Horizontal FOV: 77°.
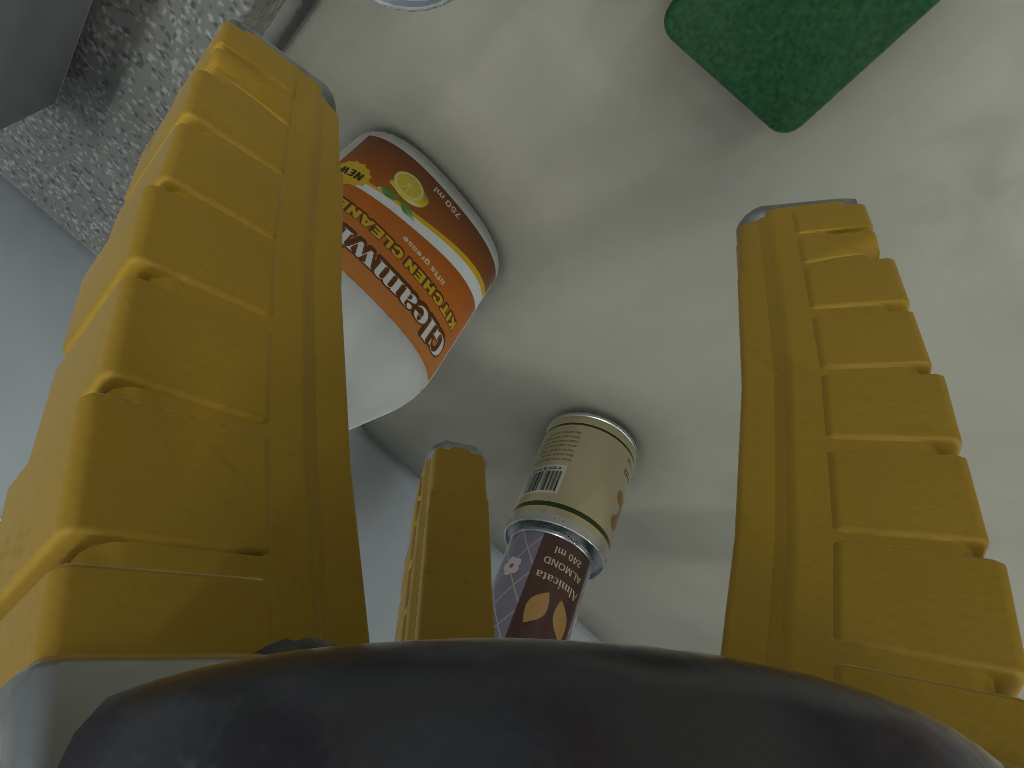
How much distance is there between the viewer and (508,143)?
317 millimetres

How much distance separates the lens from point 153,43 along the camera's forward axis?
0.949 ft

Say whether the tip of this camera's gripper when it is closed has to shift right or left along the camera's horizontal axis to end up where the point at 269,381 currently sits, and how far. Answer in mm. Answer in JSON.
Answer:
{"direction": "left", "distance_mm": 23}

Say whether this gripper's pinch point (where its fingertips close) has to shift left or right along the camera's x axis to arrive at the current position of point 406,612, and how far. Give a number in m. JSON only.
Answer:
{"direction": "left", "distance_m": 0.020}

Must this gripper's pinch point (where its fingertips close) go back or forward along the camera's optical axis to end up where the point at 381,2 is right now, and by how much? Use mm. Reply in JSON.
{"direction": "forward", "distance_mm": 19}

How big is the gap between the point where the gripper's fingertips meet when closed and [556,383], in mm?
292

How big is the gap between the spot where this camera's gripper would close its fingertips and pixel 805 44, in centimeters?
16.2

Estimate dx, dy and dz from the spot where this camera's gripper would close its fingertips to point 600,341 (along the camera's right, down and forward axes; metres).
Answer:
(0.054, -0.008, 0.251)

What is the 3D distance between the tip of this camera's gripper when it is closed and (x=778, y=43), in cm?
15.9

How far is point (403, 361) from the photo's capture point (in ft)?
0.947

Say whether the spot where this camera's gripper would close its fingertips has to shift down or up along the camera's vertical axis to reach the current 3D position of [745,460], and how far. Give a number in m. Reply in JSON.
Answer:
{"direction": "down", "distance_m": 0.027}

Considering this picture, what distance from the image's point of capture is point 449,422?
49.9cm

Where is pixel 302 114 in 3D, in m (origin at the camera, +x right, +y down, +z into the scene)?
(-0.031, -0.040, 0.096)

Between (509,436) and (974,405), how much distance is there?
0.938 feet

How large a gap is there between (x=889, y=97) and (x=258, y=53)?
0.245 meters

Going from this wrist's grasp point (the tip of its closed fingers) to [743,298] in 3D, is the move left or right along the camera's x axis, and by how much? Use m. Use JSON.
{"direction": "right", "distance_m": 0.038}

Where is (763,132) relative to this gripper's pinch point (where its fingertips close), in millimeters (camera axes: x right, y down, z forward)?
(107, -89, 137)

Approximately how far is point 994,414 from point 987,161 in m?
0.140

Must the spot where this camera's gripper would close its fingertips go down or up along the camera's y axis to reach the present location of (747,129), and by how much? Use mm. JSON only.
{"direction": "up", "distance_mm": 90}

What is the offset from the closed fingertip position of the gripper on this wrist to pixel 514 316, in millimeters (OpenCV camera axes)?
(2, -24, 262)
